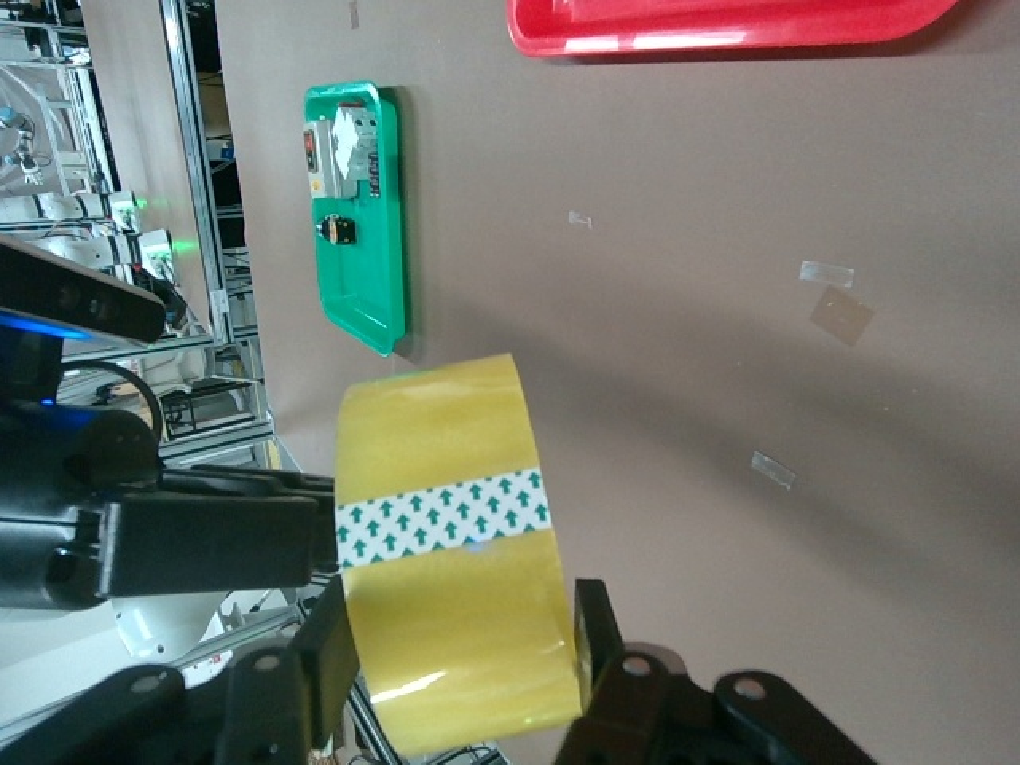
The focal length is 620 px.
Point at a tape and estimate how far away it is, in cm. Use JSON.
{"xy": [458, 612], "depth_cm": 13.3}
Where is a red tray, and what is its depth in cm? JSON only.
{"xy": [547, 27], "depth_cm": 46.5}
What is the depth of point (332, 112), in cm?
81.9
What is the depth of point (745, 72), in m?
0.361
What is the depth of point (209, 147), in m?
1.894
